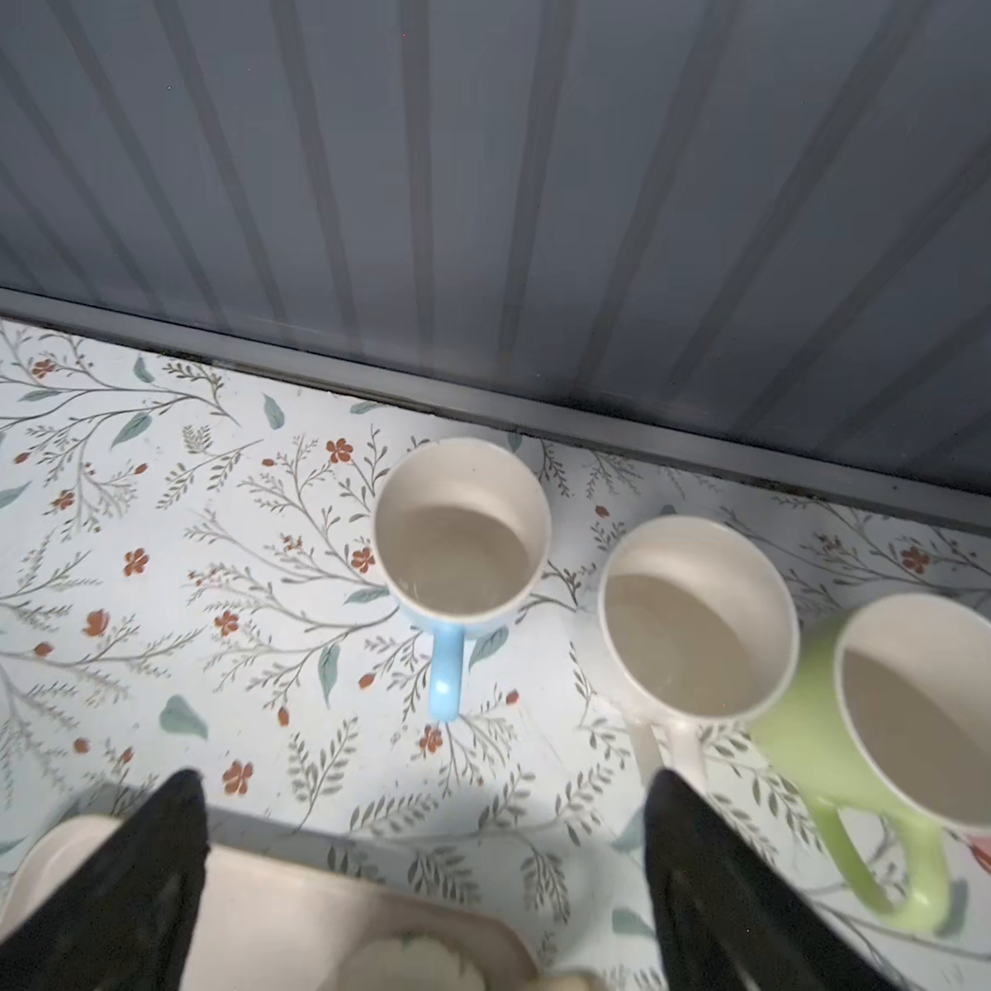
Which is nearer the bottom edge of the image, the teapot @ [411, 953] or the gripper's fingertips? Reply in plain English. The teapot @ [411, 953] is closer to the bottom edge than the gripper's fingertips.
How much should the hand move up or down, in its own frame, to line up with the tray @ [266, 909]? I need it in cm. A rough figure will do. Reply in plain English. Estimate: 21 cm down.
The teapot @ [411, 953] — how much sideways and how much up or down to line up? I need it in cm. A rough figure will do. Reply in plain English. I'd say 1 cm left and 18 cm down.
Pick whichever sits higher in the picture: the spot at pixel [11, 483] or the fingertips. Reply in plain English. The spot at pixel [11, 483] is higher in the picture.
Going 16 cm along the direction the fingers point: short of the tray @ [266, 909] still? no
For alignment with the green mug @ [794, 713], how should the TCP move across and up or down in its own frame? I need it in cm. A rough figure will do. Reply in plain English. The alignment correction needed for the green mug @ [794, 713] in the end effector's frame is 16 cm right and 11 cm down.
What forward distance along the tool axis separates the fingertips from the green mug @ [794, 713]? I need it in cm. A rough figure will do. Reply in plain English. 12 cm.
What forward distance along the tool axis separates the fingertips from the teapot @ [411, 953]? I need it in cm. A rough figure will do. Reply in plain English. Approximately 7 cm.
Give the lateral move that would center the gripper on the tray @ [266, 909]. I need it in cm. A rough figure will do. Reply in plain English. I'd say 8 cm left.
